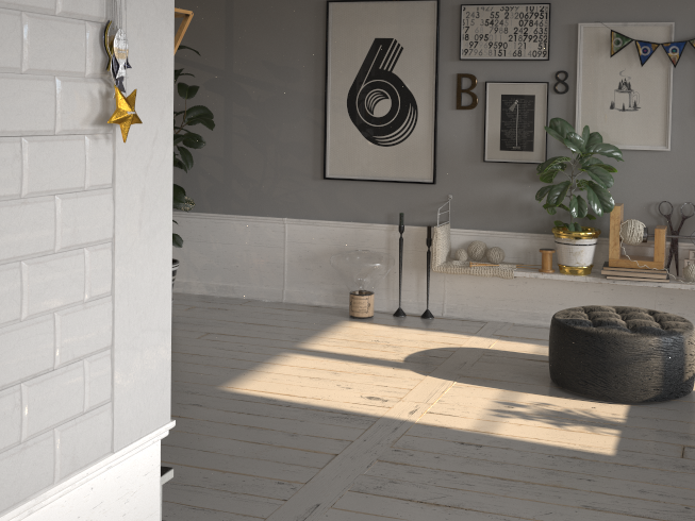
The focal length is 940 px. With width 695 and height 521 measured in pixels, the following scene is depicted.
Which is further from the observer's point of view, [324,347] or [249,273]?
[249,273]

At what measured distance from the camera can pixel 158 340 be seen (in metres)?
2.34

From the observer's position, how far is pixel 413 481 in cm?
362

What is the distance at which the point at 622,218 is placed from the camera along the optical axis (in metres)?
5.71

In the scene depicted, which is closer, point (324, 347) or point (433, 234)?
point (324, 347)

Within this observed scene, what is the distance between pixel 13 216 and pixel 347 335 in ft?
13.4

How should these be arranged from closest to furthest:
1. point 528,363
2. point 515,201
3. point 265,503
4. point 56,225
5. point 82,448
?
1. point 56,225
2. point 82,448
3. point 265,503
4. point 528,363
5. point 515,201

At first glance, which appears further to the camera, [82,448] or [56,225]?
[82,448]

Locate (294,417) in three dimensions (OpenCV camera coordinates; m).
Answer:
(-0.23, 0.69, 4.33)

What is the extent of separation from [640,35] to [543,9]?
2.07 feet

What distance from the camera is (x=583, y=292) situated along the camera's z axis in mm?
6004

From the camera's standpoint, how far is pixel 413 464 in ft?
12.4

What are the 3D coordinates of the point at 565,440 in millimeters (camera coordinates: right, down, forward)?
(922, 756, 4030)

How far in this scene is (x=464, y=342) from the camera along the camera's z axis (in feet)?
18.6

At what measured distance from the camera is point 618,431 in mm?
4154

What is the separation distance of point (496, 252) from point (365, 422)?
2.10m

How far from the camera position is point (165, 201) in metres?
2.31

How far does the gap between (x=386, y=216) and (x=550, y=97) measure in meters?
1.38

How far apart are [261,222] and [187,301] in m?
0.75

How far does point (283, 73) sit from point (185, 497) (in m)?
3.76

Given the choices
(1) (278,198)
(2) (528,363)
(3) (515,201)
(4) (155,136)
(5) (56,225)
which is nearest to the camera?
(5) (56,225)

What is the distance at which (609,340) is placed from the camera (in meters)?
4.47

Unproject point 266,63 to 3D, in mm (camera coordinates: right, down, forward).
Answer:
(-575, -1397, 6611)
